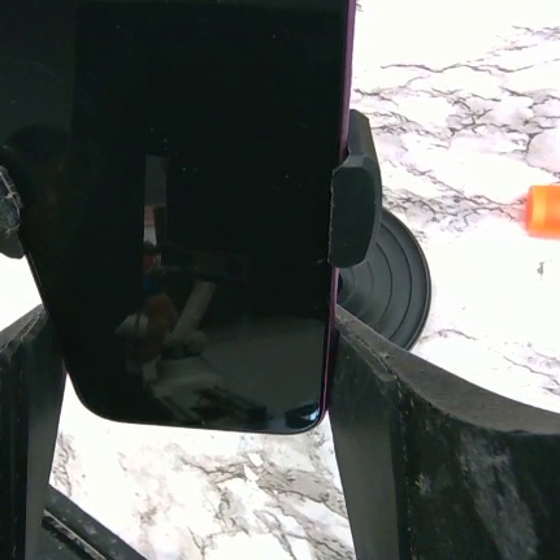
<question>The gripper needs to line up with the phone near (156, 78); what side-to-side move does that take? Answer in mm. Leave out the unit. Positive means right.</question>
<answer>-4</answer>
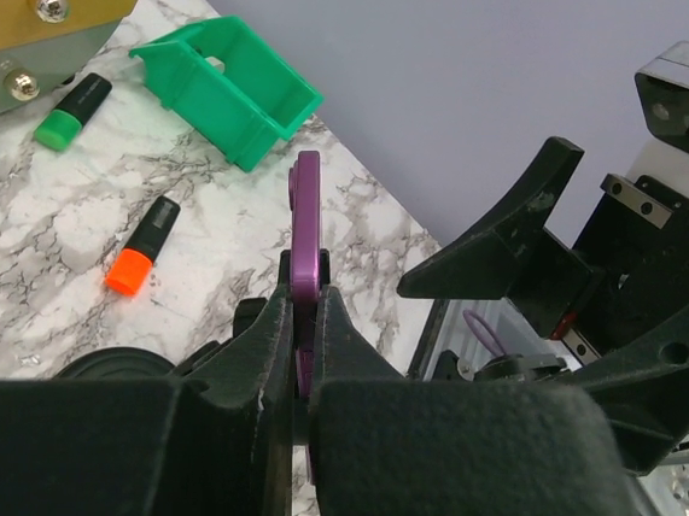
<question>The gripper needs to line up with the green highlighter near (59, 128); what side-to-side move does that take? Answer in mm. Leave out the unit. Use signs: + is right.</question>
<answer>-224</answer>
